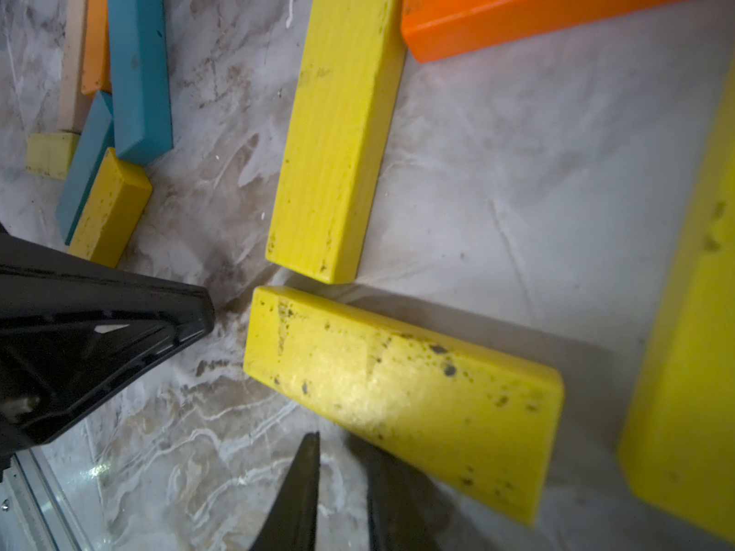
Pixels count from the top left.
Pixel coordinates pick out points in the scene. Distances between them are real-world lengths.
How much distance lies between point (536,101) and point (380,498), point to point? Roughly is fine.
10 centimetres

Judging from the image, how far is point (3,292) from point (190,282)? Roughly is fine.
6 centimetres

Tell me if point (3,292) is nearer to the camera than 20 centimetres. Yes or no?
yes

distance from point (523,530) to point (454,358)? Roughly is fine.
5 centimetres

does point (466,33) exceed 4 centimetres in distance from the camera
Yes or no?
yes

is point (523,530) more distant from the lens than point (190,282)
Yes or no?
no

